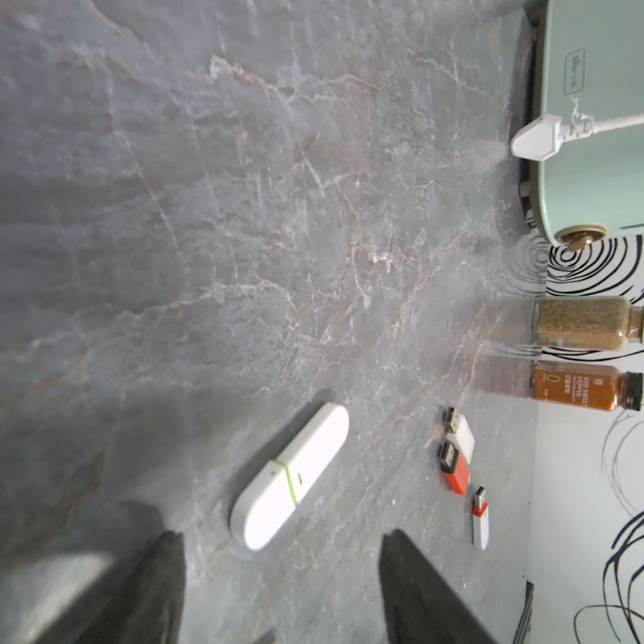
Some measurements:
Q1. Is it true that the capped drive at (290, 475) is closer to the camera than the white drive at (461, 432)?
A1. Yes

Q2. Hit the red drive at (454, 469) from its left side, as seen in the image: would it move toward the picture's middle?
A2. No

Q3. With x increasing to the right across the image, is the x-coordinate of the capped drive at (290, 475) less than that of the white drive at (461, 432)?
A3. Yes

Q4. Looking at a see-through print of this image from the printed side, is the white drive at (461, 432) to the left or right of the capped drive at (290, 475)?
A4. Right

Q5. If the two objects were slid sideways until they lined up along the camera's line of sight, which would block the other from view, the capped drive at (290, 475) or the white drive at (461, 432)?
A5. The capped drive

